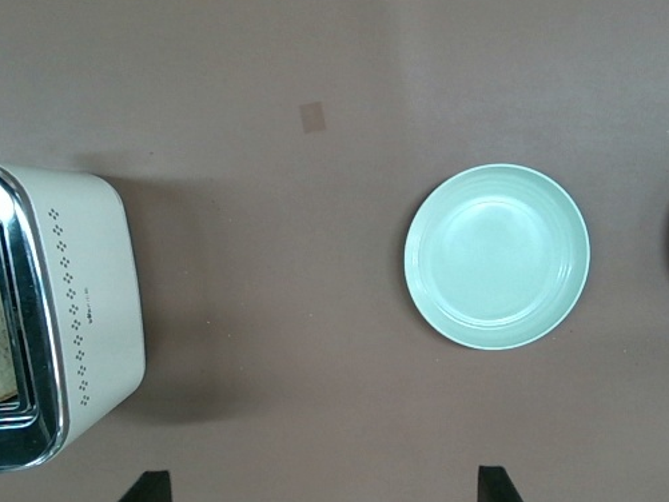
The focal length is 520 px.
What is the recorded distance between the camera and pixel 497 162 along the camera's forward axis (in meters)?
0.56

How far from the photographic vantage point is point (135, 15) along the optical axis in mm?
566

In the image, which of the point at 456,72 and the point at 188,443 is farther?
the point at 188,443

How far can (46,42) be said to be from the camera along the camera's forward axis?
57.2 centimetres

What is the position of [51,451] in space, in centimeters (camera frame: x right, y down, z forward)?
(-22.8, 16.2, 41.6)

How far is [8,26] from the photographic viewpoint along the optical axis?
1.877ft

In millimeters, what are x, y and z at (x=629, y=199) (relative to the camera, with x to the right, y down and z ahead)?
(327, -57, 559)

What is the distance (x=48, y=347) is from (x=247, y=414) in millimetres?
249

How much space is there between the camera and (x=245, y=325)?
1.927 ft

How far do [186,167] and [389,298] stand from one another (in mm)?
264

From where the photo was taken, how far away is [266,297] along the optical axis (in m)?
0.58

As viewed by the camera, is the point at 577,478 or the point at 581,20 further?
the point at 577,478

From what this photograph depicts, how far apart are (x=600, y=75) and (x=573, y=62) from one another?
0.03 meters

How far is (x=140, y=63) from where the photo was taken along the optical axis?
569 mm

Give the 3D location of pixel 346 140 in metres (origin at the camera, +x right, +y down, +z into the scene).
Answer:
(0.014, -0.118, 0.567)

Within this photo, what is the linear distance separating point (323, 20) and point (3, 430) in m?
0.48

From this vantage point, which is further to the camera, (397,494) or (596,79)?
(397,494)

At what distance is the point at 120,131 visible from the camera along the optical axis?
1.888 feet

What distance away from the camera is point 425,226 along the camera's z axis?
55.5 cm

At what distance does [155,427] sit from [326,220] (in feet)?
1.03

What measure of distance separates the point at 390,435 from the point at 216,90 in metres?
0.43
